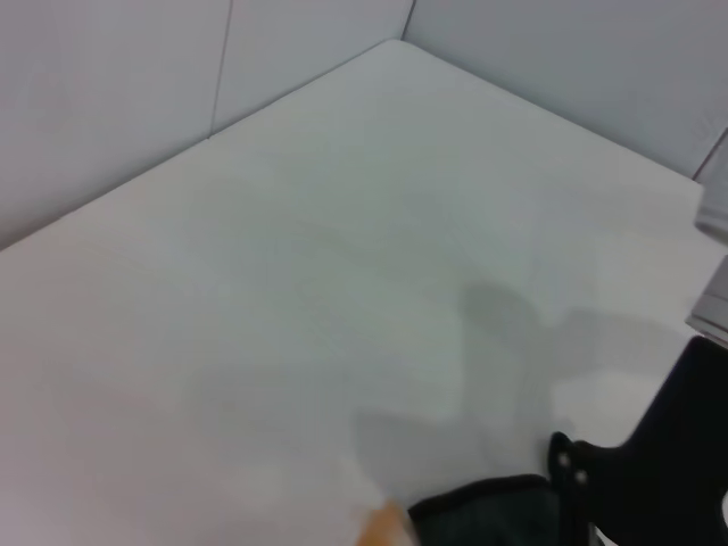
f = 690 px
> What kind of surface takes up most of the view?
It is a plain, smooth, whitish surface with pale panels along its far edges.
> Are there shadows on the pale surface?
Yes, soft grey ones.
> Which would the camera see as farther away: the surface at (x=431, y=354) or the spot at (x=385, y=528)?
the surface at (x=431, y=354)
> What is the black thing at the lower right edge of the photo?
It looks like part of the gripper that the camera is mounted on.
